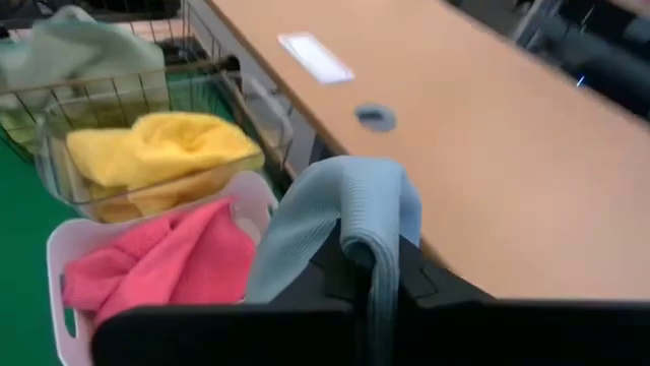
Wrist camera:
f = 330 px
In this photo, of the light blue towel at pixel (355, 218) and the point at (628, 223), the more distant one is the point at (628, 223).
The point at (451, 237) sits 452 millimeters from the camera.
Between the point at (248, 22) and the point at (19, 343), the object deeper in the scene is the point at (248, 22).
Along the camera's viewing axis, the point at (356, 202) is 89 millimeters out.
